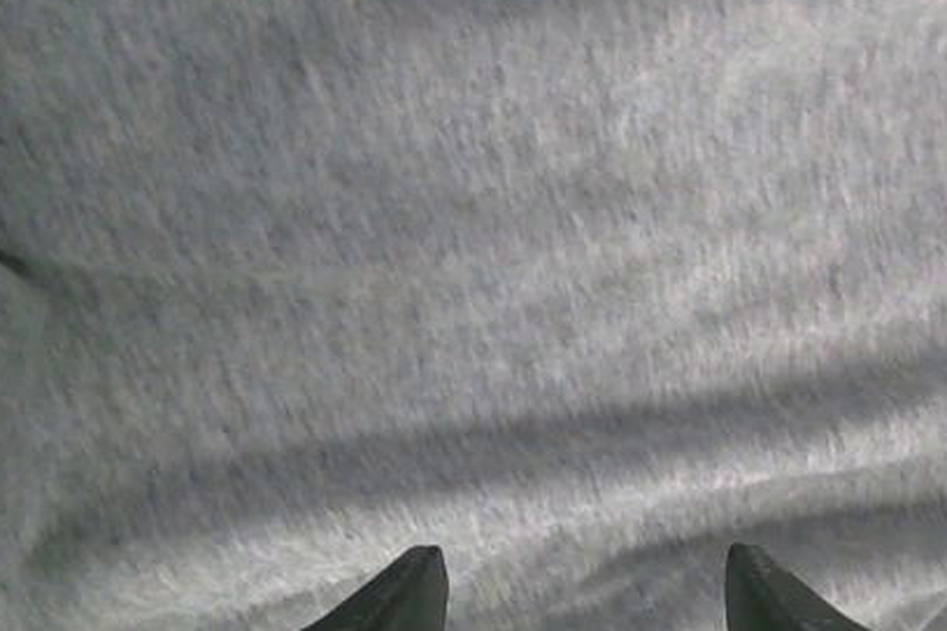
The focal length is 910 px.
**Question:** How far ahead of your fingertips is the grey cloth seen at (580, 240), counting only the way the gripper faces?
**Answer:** About 5.4 centimetres

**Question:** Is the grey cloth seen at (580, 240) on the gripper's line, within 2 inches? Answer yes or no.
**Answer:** Yes

